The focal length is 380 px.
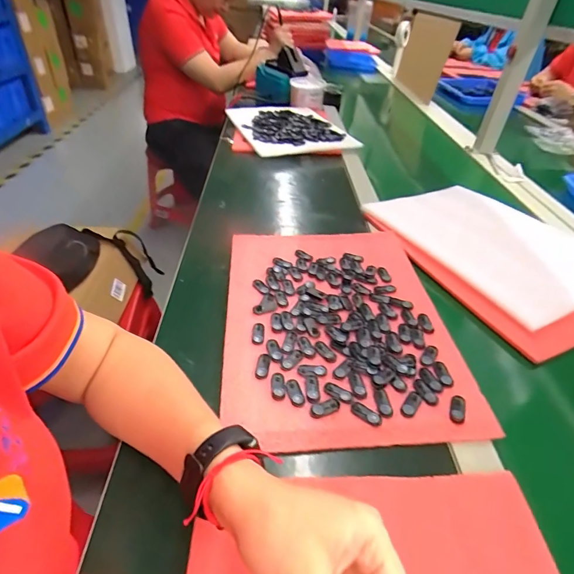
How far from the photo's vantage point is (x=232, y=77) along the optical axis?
1419 mm

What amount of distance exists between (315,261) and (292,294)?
84 millimetres

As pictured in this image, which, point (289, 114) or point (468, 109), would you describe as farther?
point (468, 109)

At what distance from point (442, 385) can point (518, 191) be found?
0.648m

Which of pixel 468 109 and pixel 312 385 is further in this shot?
pixel 468 109

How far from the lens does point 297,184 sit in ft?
2.574

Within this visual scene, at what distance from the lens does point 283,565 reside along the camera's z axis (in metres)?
0.188

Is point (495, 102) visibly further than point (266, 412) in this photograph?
Yes

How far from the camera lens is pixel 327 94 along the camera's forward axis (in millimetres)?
1188

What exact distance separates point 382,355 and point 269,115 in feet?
2.713

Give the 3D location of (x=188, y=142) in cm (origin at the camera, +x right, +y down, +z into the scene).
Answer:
(-42.3, -62.4, 161.8)

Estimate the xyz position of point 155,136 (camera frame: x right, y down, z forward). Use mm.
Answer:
(-607, -697, 1735)

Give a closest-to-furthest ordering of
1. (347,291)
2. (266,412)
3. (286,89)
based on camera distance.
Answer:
(266,412), (347,291), (286,89)

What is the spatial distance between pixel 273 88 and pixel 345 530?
4.229ft

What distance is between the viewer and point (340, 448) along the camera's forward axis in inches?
13.38

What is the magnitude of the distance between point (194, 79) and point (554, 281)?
1.499 meters

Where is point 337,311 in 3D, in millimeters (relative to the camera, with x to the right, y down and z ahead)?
(62, 30, 468)

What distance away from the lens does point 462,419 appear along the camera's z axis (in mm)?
359

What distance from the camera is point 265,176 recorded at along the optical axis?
0.871 meters

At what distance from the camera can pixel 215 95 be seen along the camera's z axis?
1507 mm

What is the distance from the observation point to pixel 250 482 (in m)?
0.222

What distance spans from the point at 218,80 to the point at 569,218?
128.8cm

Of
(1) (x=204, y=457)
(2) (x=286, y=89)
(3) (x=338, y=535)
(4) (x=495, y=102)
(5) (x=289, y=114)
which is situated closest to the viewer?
(3) (x=338, y=535)
